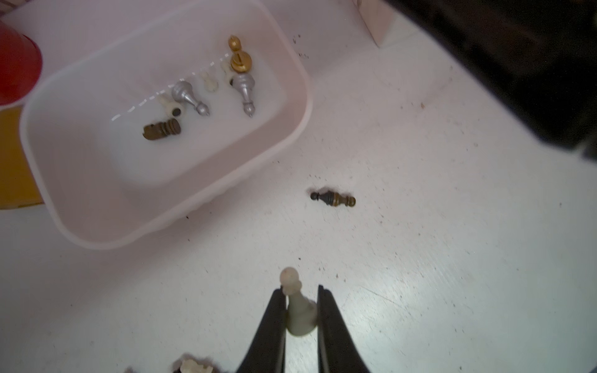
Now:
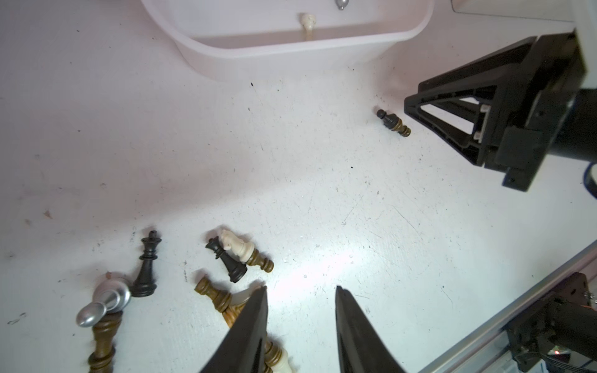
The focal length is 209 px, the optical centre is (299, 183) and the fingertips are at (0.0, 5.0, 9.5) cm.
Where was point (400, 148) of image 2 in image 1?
[352, 218]
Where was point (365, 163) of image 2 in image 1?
[314, 248]
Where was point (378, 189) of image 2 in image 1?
[337, 272]
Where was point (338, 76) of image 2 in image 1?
[264, 175]
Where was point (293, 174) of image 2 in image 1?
[240, 286]
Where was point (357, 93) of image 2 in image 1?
[288, 182]
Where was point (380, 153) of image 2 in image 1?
[329, 233]
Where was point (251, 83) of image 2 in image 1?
[186, 217]
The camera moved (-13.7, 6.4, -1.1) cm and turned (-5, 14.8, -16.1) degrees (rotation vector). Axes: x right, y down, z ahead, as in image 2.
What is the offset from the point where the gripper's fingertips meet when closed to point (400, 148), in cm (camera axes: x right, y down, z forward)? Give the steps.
Same point in image 1: (352, 218)
Lens distortion: small
Without the rotation = (352, 218) rotated by (5, -14.8, 16.1) degrees = (289, 204)
Shift in x = 289 - 400 = -111 px
Pixels from centre = 289 - 299 = -10 px
Depth = (focal length × move right - pixels from centre × move ahead) / shift = (209 × (-13.7) - (-10) × (-1.1)) / (-111) = (-2863.3 - 11) / (-111) = -2874.3 / (-111) = 25.9 cm
Right of the camera ≈ 12.6 cm
Down from the camera ≈ -4.1 cm
Offset = (right, down, depth) - fingertips = (12.6, -4.1, 25.9) - (0.0, 5.0, 9.5) = (12.6, -9.1, 16.4) cm
Between the fingers? no
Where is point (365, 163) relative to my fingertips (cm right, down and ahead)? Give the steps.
Same point in image 1: (314, 248)
Lens distortion: small
Without the rotation = (314, 248) rotated by (5, -14.8, 16.1) degrees = (244, 224)
Shift in x = 244 - 365 = -121 px
Pixels from centre = 244 - 299 = -55 px
Depth = (focal length × move right - pixels from centre × move ahead) / shift = (209 × (-13.7) - (-55) × (-1.1)) / (-121) = (-2863.3 - 60.5) / (-121) = -2923.8 / (-121) = 24.2 cm
Right of the camera = (x - centre x) × depth / focal length = (365 - 299) × 24.2 / 209 = 7.6 cm
Down from the camera = (y - centre y) × depth / focal length = (163 - 183) × 24.2 / 209 = -2.3 cm
Offset = (right, down, depth) - fingertips = (7.6, -2.3, 24.2) - (0.0, 5.0, 9.5) = (7.6, -7.3, 14.7) cm
Between the fingers? no
